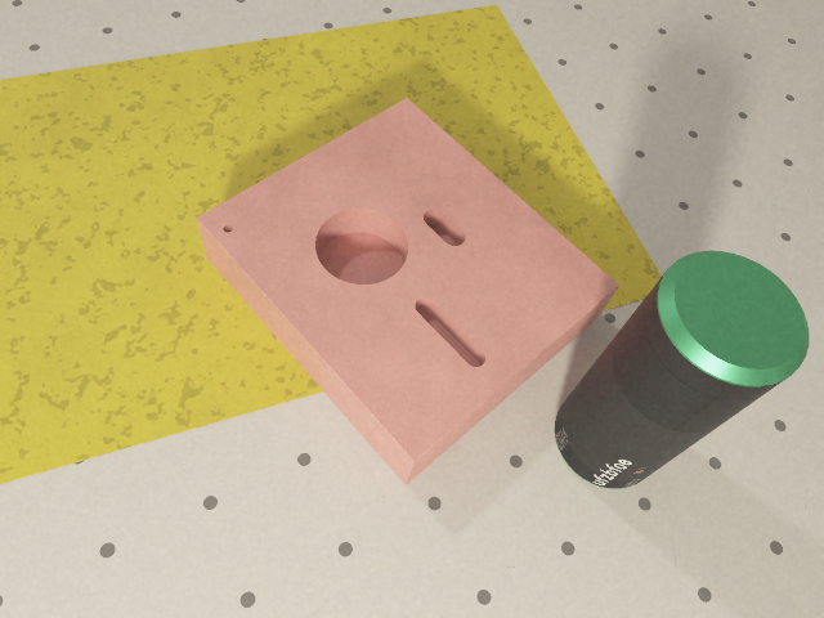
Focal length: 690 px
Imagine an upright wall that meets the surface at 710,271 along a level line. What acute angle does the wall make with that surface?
90 degrees.
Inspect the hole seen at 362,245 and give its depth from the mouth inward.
21 mm.
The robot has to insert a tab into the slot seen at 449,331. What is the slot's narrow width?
9 mm.
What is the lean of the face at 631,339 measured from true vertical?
0 degrees.
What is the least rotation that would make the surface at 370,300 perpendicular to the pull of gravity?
0 degrees.
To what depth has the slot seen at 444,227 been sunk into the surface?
13 mm.
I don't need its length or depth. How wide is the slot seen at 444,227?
12 mm.
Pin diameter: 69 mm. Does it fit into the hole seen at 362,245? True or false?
False.
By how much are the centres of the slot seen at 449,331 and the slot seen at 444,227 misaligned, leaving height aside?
61 mm.
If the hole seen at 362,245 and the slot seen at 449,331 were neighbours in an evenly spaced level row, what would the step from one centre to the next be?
64 mm.
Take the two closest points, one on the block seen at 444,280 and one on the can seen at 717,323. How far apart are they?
21 mm.
